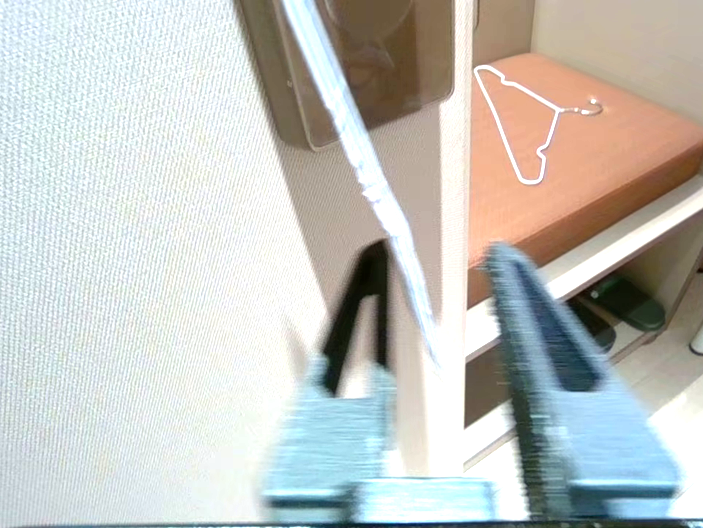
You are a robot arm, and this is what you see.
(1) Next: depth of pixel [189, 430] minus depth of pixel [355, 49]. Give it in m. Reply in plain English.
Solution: The offset in depth of pixel [189, 430] relative to pixel [355, 49] is 0.090 metres.
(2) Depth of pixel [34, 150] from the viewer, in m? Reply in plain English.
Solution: Pixel [34, 150] sits 0.152 metres from the camera.
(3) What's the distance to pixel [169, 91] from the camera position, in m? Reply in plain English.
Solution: The camera depth at pixel [169, 91] is 0.162 metres.
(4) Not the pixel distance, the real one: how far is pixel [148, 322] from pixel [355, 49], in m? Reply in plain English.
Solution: Pixel [355, 49] lies at a distance from pixel [148, 322] of about 0.137 metres.
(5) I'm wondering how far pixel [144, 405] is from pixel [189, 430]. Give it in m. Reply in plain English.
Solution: Between pixel [189, 430] and pixel [144, 405], the distance is 0.036 metres.
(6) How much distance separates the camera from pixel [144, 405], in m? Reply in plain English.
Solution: Looking through the camera, pixel [144, 405] is about 0.230 metres away.
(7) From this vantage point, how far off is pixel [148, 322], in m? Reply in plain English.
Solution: Along the camera's viewing axis, pixel [148, 322] is 0.207 metres out.
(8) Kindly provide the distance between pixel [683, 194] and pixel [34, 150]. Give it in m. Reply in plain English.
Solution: Going straight from pixel [683, 194] to pixel [34, 150] covers 0.882 metres.
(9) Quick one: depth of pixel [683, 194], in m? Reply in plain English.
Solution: From where the picture was taken, pixel [683, 194] is about 0.742 metres away.
